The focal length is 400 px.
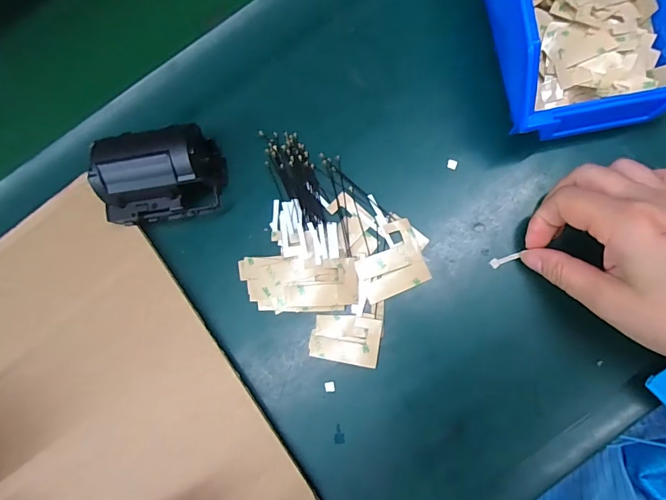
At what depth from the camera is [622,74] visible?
0.750 feet

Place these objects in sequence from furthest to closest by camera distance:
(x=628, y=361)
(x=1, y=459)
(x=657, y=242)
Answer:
(x=1, y=459) > (x=628, y=361) > (x=657, y=242)

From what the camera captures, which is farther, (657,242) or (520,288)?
(520,288)

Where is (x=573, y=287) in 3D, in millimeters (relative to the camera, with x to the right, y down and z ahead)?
(126, 20, 202)

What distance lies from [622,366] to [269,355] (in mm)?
210

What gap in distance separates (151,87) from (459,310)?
0.801 feet

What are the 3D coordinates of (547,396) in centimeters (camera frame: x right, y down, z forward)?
(12.7, 8.7, 22.9)

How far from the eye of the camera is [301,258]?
25.1 cm

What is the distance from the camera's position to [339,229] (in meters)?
0.258

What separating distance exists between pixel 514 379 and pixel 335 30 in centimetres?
25.9

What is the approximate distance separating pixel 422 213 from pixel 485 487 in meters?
0.167

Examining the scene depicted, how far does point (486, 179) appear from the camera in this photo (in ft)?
0.828

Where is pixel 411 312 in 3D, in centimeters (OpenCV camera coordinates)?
(4.9, 3.9, 24.8)

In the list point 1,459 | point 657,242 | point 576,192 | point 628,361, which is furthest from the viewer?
point 1,459

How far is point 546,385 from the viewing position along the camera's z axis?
0.230m

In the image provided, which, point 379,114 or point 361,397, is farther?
point 379,114

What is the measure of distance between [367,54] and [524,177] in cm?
13.5

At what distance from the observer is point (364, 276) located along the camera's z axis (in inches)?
9.87

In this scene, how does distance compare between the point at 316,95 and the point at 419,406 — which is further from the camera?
the point at 316,95

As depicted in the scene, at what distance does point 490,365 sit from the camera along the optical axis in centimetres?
24.0

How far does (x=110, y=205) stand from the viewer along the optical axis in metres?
0.257

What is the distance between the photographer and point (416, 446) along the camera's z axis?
0.784 feet

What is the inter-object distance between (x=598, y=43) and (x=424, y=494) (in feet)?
0.941
